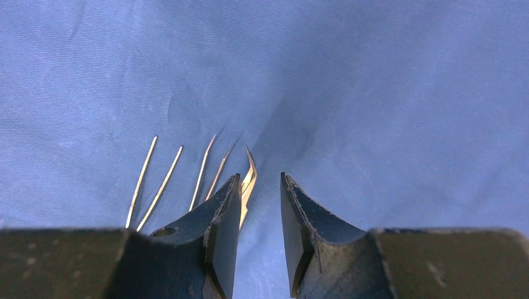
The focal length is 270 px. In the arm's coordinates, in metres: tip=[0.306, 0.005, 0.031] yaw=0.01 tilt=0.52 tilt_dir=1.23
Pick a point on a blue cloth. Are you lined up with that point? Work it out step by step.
Blue cloth: pixel (368, 91)
Spot straight below the gripper: (254, 165)
Error right in the picture ~ 0.068 m
Error up in the picture ~ 0.043 m
Picture right, in the arm's axes = (cos(yaw), sin(yaw)) = (cos(0.01), sin(0.01)) = (1.000, 0.010)
Picture up, in the arm's axes = (-sin(yaw), cos(yaw)) = (-0.010, 1.000)
Move = error right * picture right + error up * picture up = 0.068 * (1.000, 0.010) + 0.043 * (-0.010, 1.000) = (0.068, 0.044) m
Goal = tip + move = (0.306, 0.005) + (0.068, 0.044) = (0.374, 0.049) m
Length of the move = sqrt(0.068**2 + 0.044**2) = 0.081 m
Lined up (within 0.02 m)? 0.081 >= 0.02, so no
